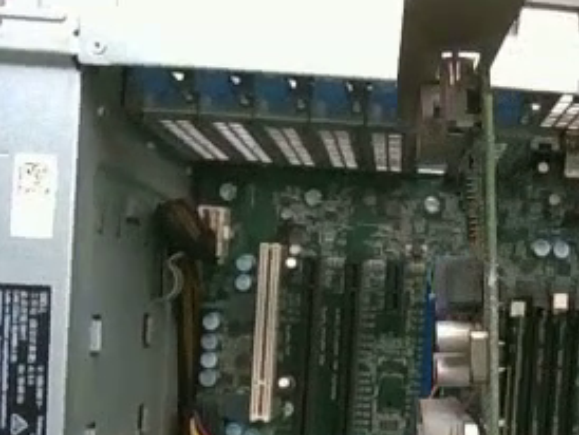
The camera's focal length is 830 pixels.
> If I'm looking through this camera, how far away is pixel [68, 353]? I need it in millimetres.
Around 279 mm
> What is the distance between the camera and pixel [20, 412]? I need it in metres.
Around 0.276 m
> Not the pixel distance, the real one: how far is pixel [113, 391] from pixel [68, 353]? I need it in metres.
Around 0.048 m
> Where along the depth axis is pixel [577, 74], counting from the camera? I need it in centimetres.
Around 26.1 cm
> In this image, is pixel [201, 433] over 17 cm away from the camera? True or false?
True
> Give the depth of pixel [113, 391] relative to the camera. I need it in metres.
Around 0.322 m
